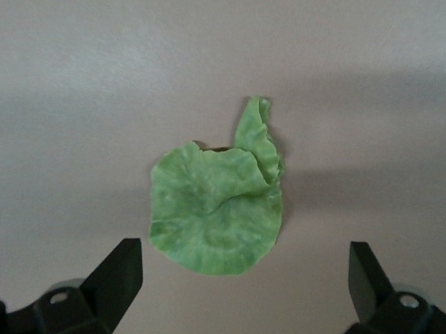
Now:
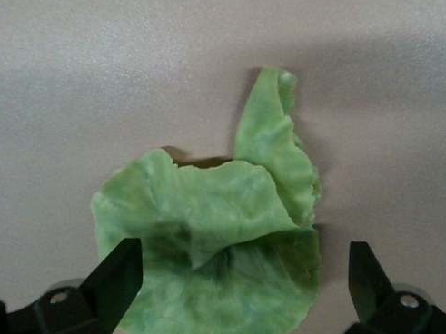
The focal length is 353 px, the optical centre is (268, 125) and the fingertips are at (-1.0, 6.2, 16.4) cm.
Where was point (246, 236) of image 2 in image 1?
[240, 191]
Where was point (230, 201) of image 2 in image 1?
[231, 171]
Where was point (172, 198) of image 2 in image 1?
[197, 169]
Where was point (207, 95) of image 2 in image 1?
[218, 111]
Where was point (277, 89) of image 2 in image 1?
[258, 109]
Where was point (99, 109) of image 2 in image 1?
[153, 118]
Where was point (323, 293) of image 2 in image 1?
[284, 229]
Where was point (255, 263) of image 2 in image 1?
[245, 209]
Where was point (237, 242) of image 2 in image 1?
[234, 195]
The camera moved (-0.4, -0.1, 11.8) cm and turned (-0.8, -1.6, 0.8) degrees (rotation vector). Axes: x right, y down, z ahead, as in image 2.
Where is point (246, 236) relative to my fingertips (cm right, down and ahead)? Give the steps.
Same point in image 1: (240, 191)
Lens distortion: small
Without the rotation = (240, 191) rotated by (0.8, 1.6, -0.8) degrees = (251, 186)
Shift in y = 186 − 236 = -50 px
Pixels from centre = 186 − 125 = 61 px
Depth = (focal length × move down − pixels from centre × move ahead) / shift = (353 × (-0.1) − 61 × 11.8) / (-50) = (-35.3 − 719.8) / (-50) = -755.1 / (-50) = 15.1 cm
Right of the camera = (x − centre x) × depth / focal length = (246 − 268) × 15.1 / 353 = -0.9 cm
Down from the camera = (y − centre y) × depth / focal length = (236 − 125) × 15.1 / 353 = 4.7 cm
From the fingertips = (right, down, depth) − fingertips = (-0.9, 4.7, 15.1) − (-1.0, 6.2, 16.4) = (0.1, -1.5, -1.3) cm
Would closing now pinch that exact spot? maybe
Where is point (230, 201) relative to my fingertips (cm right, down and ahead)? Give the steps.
Same point in image 1: (231, 171)
Lens distortion: small
Without the rotation = (231, 171) rotated by (0.8, 1.6, -0.8) degrees = (242, 166)
Shift in y = 166 − 201 = -35 px
Pixels from centre = 166 − 125 = 41 px
Depth = (focal length × move down − pixels from centre × move ahead) / shift = (353 × (-0.1) − 41 × 11.8) / (-35) = (-35.3 − 483.8) / (-35) = -519.1 / (-35) = 14.8 cm
Right of the camera = (x − centre x) × depth / focal length = (230 − 268) × 14.8 / 353 = -1.6 cm
Down from the camera = (y − centre y) × depth / focal length = (201 − 125) × 14.8 / 353 = 3.2 cm
From the fingertips = (right, down, depth) − fingertips = (-1.6, 3.2, 14.8) − (-1.0, 6.2, 16.4) = (-0.6, -3.0, -1.6) cm
Would closing now pinch that exact spot? no
